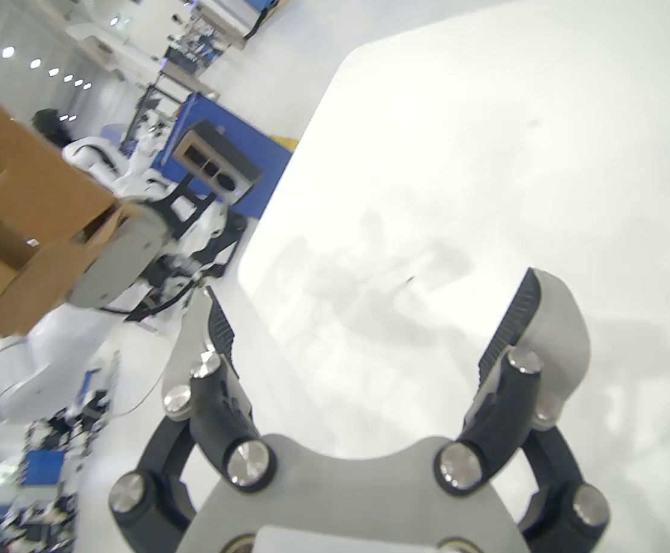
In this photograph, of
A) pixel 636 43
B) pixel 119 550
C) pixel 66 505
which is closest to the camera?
pixel 636 43

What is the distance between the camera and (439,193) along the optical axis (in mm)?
341

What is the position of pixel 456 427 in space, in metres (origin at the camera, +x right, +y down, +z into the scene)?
(0.109, 0.134, 0.249)

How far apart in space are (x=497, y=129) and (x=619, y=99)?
4.29 inches

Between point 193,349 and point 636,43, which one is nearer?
point 193,349

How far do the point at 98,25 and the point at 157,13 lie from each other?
3.425 feet

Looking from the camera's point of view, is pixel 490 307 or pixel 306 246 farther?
pixel 306 246

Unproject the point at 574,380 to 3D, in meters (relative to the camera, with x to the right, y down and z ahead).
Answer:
(0.062, 0.027, 0.070)

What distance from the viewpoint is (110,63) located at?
4906 millimetres

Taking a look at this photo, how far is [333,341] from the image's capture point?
392 mm

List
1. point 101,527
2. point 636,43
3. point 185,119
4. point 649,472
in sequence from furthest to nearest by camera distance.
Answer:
point 101,527 → point 185,119 → point 636,43 → point 649,472

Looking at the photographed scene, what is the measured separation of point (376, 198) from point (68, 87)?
7.24 m

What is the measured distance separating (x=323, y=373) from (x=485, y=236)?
26.0 centimetres

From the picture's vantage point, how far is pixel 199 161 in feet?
0.78

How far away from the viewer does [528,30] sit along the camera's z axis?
314mm

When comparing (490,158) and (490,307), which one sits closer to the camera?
(490,307)

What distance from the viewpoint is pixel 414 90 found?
0.44 m

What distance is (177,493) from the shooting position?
0.07 meters

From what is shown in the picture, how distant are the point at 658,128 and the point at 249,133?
1463 millimetres

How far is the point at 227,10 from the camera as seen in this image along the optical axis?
4.52 metres

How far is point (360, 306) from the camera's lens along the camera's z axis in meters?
0.37

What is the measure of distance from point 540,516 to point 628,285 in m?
0.22

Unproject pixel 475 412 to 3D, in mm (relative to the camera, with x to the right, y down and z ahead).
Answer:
(33, 31, 65)
